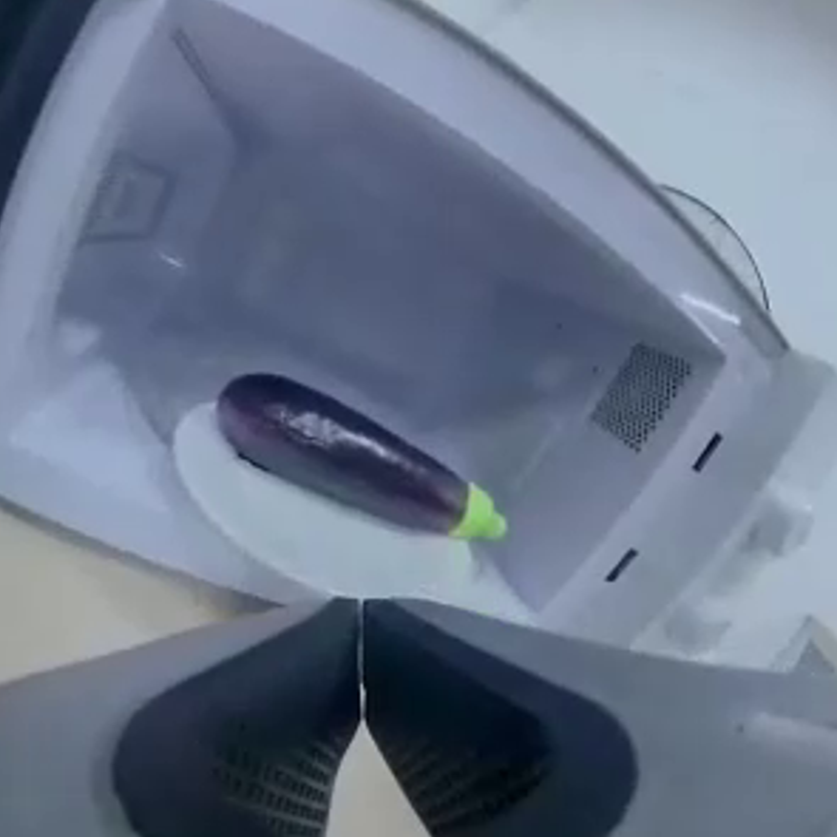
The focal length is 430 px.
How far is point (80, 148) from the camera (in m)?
0.114
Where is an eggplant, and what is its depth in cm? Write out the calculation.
Position in the image: (339, 452)
Edge pixels: (341, 505), (379, 425)
Span in the image = √((379 - 341)² + (505 - 425)²) = 89 px
Actual span ≈ 4.1 cm
Distance from the camera = focal length · actual span / span in the image = 430 · 4.1 / 89 = 19.8 cm
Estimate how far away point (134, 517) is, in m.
0.164
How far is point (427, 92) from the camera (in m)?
0.121
